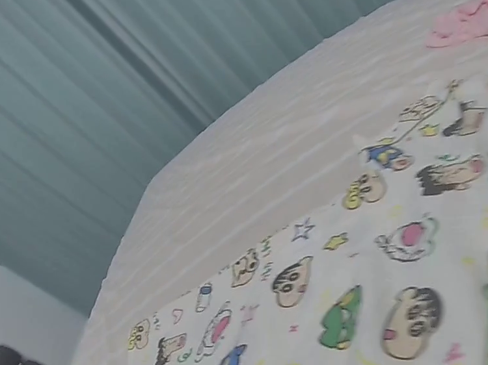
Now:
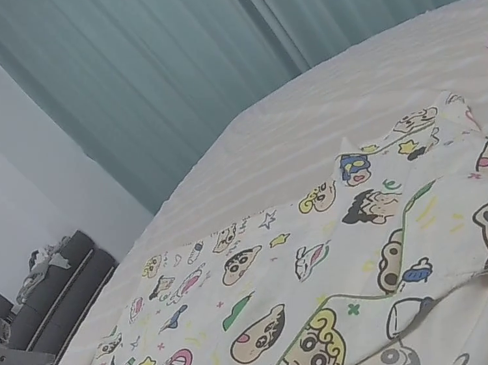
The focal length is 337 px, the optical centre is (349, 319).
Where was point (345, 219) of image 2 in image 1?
[426, 194]
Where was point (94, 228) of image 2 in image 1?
[16, 339]
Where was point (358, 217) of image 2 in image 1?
[439, 188]
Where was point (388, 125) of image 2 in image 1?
[389, 120]
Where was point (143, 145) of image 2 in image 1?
[50, 238]
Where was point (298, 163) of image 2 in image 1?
[291, 180]
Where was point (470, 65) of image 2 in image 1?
[431, 61]
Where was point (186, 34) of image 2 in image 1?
[78, 110]
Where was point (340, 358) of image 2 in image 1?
out of view
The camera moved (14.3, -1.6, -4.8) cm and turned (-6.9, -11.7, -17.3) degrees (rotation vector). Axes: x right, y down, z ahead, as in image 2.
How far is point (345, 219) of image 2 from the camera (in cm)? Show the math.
Same point in image 1: (426, 194)
Lens distortion: too large to triangulate
Depth by eye ≈ 26.8 cm
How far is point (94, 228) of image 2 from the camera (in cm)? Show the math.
Same point in image 1: (16, 339)
Lens distortion: too large to triangulate
Depth by eye ≈ 187.0 cm
